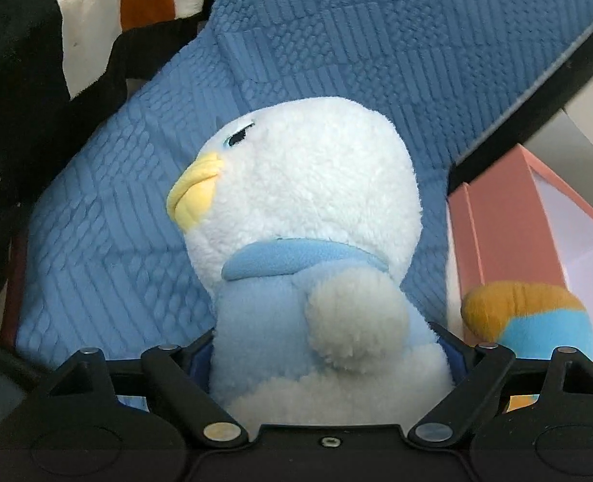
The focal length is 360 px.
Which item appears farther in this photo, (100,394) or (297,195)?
(297,195)

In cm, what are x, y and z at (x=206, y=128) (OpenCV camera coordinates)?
(-8.5, -10.5, 32.0)

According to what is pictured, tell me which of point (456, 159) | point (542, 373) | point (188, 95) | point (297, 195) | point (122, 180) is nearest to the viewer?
point (542, 373)

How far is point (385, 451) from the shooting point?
0.173ft

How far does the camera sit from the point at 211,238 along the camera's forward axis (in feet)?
0.42

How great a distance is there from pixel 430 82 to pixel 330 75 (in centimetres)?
11.0

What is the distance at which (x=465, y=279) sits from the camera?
29.8cm

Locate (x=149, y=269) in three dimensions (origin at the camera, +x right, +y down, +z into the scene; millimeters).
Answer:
(-103, 19, 237)

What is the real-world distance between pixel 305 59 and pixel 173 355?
337 mm

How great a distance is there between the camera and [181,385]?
76mm

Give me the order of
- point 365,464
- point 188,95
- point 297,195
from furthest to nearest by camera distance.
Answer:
point 188,95, point 297,195, point 365,464

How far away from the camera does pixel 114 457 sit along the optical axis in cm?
4.8

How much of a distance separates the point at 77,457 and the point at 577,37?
470 mm

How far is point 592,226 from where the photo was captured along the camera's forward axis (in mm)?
412

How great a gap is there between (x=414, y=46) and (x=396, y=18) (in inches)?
1.46

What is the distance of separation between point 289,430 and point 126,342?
0.19 m

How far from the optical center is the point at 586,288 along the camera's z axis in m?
0.42

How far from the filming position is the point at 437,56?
1.073 feet

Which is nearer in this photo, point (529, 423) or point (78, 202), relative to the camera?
point (529, 423)

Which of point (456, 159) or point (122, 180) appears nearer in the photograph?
point (122, 180)

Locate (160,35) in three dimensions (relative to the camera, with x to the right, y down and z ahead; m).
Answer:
(-0.151, -0.218, 0.324)

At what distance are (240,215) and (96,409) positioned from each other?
0.264 feet

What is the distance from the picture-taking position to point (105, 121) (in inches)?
10.89
